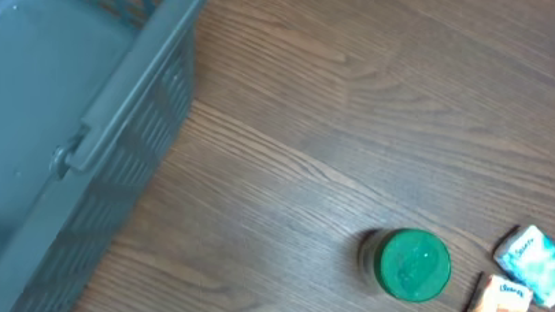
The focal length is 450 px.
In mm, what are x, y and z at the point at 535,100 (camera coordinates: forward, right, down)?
(512, 299, -64)

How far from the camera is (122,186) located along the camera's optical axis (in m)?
0.363

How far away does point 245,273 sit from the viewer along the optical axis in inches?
18.06

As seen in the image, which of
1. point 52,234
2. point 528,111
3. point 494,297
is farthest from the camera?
point 528,111

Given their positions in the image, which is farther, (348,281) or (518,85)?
(518,85)

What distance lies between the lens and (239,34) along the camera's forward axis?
0.505 metres

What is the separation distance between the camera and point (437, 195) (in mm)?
485

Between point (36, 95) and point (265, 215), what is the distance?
0.272 metres

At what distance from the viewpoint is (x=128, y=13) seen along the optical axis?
46.7 cm

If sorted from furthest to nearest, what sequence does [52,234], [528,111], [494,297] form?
[528,111]
[494,297]
[52,234]

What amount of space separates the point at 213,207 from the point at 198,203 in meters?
0.016

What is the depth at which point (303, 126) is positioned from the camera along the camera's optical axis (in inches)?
19.30

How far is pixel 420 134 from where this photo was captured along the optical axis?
0.496m

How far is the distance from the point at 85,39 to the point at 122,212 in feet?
0.661

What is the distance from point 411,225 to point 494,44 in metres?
0.235

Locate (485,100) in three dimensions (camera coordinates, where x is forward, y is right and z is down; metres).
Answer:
(0.508, 0.239, -0.063)

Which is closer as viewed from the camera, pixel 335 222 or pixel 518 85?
pixel 335 222

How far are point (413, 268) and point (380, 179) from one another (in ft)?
0.406

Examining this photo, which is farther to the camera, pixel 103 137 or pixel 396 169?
pixel 396 169

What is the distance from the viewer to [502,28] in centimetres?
52.5

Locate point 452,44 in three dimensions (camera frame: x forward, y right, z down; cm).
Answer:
(51.8, 20.3, -12.8)

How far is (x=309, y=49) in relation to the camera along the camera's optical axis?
0.507 meters

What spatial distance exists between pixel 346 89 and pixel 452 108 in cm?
12.4
